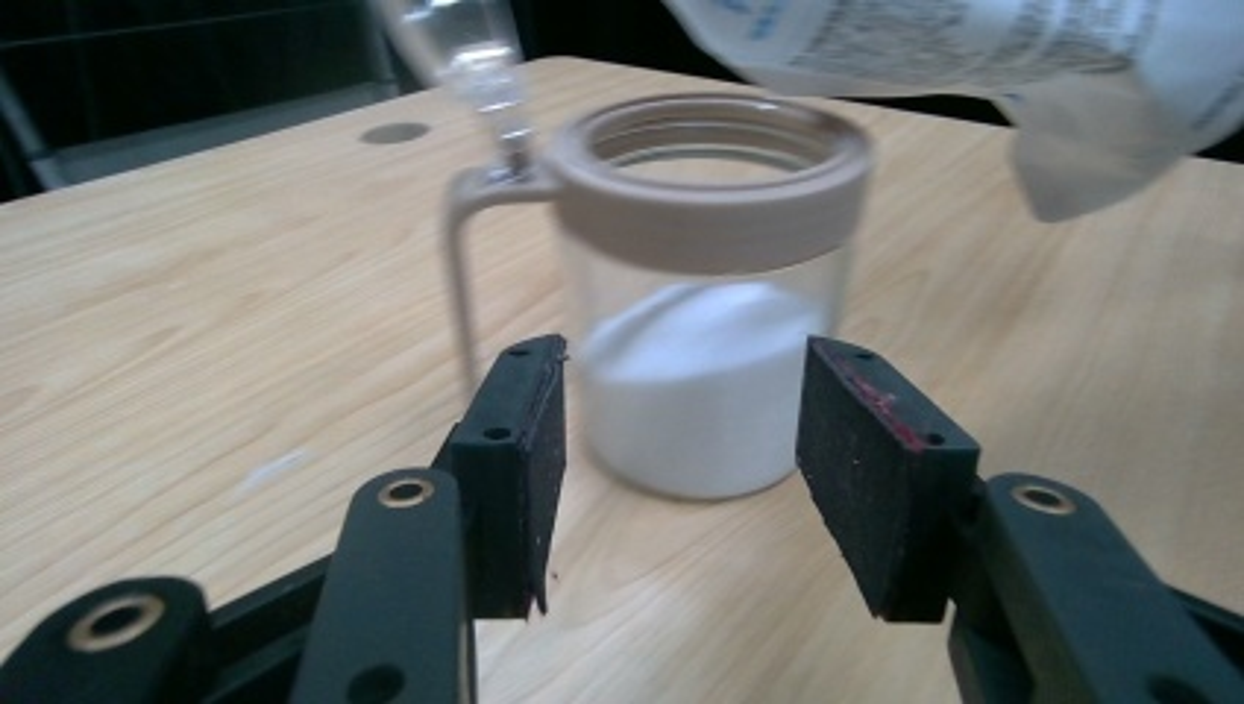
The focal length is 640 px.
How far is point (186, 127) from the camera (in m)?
1.394
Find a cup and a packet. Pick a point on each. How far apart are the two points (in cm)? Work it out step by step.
Cup: pixel (702, 186), depth: about 13.0 cm
Packet: pixel (1113, 74), depth: about 14.2 cm
Gap in the image plane: about 9.8 cm
Depth gap = 14.2 - 13.0 = 1.2 cm
Distance = sqrt(gap in the image plane^2 + depth gap^2) = sqrt(9.8^2 + 1.2^2) = 9.9 cm
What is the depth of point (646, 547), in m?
0.172
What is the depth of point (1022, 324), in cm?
24.8
